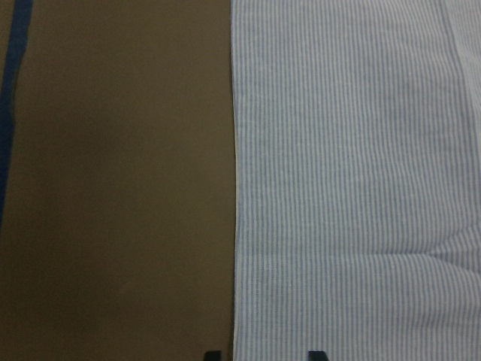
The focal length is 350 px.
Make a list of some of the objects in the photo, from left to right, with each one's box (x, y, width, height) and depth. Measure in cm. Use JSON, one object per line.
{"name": "dark blue strap", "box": [0, 0, 33, 226], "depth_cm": 19.0}
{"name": "striped fabric cloth", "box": [231, 0, 250, 361], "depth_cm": 19.4}

